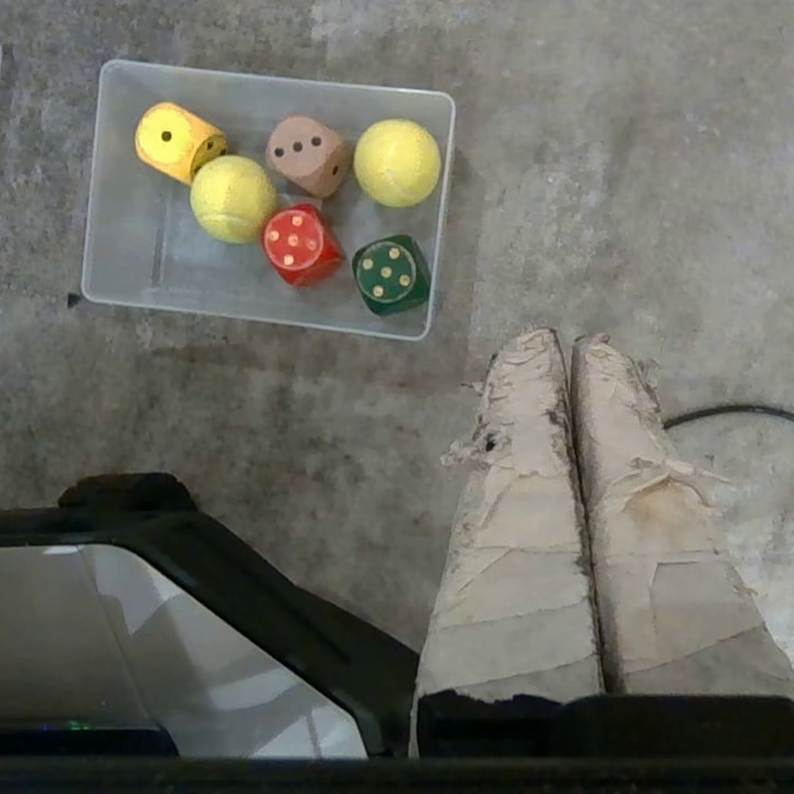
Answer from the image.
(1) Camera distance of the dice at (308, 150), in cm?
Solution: Roughly 53.7 cm from the viewpoint.
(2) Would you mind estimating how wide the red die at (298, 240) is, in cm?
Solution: I'd put it at 5.0 cm.
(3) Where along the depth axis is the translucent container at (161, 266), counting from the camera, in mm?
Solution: 601 mm or so.
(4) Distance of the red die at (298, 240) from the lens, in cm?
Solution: I'd estimate 54.1 cm.
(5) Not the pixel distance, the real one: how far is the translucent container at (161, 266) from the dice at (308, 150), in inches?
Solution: My estimate is 6.8 in.
